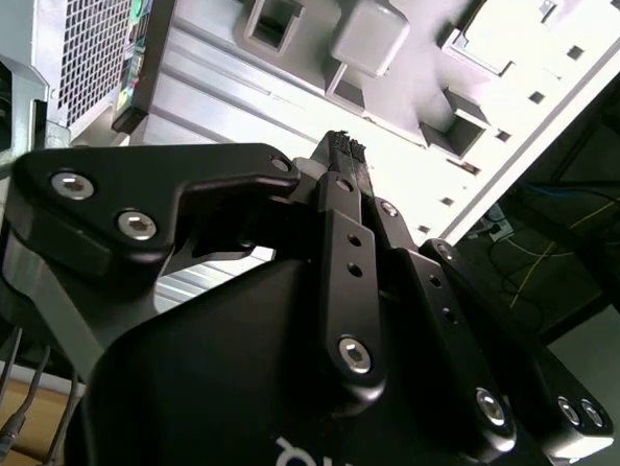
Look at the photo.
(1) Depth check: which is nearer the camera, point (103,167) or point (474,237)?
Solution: point (103,167)
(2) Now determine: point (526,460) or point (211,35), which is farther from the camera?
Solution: point (211,35)
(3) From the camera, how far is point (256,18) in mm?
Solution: roughly 275 mm
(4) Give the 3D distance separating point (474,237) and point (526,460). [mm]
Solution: roughly 1471 mm
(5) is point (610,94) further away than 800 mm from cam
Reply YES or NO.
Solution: YES
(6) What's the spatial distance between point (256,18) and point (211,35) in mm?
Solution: roughly 65 mm
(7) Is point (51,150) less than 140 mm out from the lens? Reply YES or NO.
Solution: YES
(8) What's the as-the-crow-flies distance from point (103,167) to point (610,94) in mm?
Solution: roughly 1395 mm
